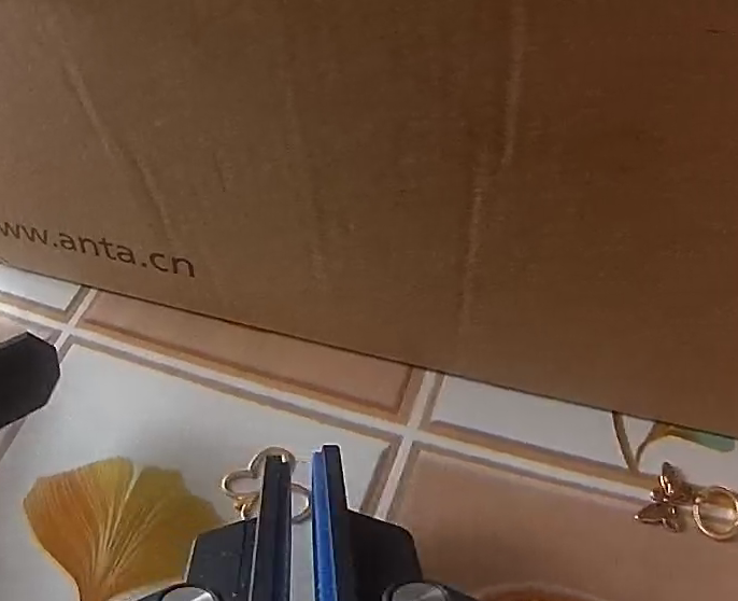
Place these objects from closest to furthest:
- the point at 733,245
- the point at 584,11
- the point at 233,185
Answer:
the point at 584,11
the point at 733,245
the point at 233,185

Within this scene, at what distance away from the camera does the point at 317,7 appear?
3.14 inches

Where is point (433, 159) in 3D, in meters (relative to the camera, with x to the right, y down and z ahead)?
(0.010, -0.021, 0.098)

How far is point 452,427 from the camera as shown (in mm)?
146

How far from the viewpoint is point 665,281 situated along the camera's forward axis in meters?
0.102

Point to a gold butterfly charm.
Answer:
(246,488)

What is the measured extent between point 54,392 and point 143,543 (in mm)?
50

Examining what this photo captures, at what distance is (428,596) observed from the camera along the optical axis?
83 mm

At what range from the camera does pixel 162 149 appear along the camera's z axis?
0.376 feet

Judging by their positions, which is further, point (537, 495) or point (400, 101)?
point (537, 495)

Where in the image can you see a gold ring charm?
(696,509)

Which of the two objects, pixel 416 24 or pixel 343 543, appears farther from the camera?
pixel 343 543

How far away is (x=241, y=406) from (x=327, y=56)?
3.56 inches

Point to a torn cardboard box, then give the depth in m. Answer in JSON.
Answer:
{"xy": [465, 163], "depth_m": 0.096}

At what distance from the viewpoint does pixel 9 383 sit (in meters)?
0.132

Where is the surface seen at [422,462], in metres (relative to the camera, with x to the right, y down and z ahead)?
(0.012, 0.035, 0.141)

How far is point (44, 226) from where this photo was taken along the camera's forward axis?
153 mm

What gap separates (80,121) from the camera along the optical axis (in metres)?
0.113

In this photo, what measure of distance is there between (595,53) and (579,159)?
0.059 feet

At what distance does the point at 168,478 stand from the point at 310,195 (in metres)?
0.073
